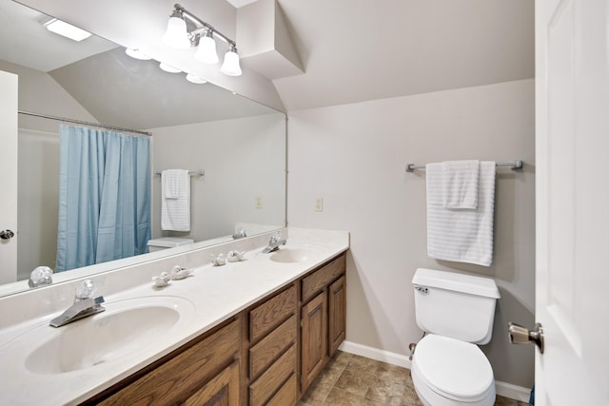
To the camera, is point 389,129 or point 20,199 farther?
point 389,129

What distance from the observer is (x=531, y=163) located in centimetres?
165

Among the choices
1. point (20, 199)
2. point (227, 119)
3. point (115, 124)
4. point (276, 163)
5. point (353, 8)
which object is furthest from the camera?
point (276, 163)

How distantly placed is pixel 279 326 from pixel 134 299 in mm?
631

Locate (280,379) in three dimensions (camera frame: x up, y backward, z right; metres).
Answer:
(-0.84, -1.35, -0.12)

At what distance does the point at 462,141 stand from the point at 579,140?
4.78 ft

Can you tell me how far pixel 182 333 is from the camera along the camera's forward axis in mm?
852

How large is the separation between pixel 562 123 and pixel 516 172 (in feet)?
4.36

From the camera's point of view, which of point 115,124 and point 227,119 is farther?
point 227,119

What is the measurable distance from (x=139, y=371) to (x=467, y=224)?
1.78 meters

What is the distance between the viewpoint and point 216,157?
1.86m

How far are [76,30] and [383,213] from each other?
1892mm

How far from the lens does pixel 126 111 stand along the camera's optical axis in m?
1.31

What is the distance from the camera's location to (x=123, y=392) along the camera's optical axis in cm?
70

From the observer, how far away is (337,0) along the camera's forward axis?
5.14 feet

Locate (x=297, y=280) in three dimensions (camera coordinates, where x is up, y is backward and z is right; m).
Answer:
(-0.41, -1.50, -0.04)

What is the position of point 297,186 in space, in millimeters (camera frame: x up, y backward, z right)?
(135, -2361, -60)

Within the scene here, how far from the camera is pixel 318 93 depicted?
6.96ft

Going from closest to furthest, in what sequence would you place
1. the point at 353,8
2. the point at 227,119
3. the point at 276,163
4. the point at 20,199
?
1. the point at 20,199
2. the point at 353,8
3. the point at 227,119
4. the point at 276,163

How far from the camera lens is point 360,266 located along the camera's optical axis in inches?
84.6

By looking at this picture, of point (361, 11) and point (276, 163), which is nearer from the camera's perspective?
point (361, 11)

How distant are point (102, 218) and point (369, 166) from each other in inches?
64.3

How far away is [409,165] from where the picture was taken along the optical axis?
1.93 meters
